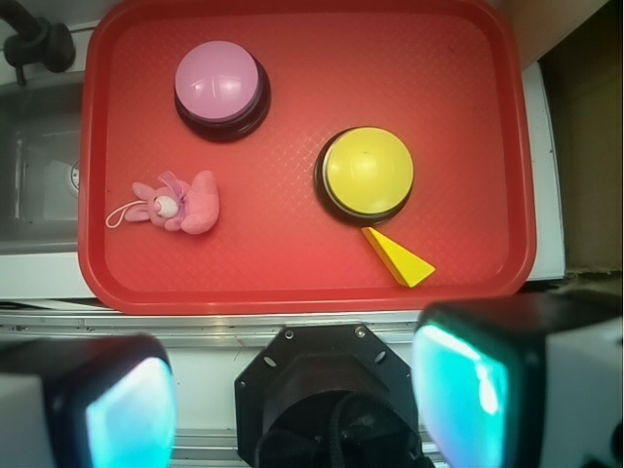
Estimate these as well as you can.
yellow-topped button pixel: (367, 174)
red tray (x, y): (292, 284)
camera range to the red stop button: Not in view.
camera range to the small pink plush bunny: 26.0 cm.
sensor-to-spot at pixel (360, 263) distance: 28.8 cm.
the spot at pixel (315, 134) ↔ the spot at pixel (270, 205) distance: 7.7 cm.
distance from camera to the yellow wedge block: 27.3 cm.
